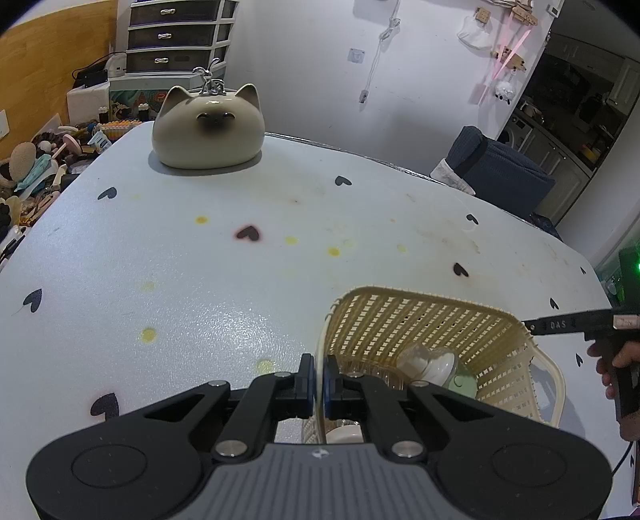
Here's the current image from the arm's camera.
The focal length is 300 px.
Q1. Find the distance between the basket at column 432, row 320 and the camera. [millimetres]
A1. That's 214 millimetres.

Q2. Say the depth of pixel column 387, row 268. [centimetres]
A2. 35.5 centimetres.

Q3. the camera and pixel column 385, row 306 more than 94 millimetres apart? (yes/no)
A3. yes

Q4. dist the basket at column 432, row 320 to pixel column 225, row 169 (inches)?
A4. I get 13.9 inches.

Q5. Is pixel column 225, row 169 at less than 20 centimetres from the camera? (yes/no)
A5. no

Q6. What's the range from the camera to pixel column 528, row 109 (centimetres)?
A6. The depth is 190.9 centimetres.

